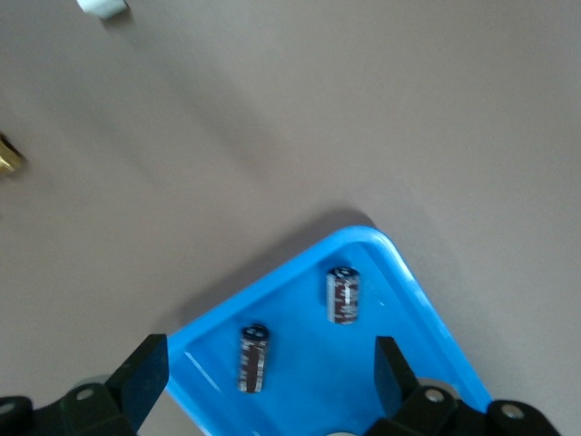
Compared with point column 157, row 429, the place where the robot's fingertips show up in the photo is higher.
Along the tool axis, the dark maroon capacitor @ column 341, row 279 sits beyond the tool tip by 5.9 in.
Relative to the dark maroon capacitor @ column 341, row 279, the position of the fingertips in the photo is lower.
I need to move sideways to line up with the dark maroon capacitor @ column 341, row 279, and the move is 2.1 in to the right.
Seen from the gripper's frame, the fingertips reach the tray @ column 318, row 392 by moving 1.4 in to the right, 5.5 in down and 7.9 in forward.
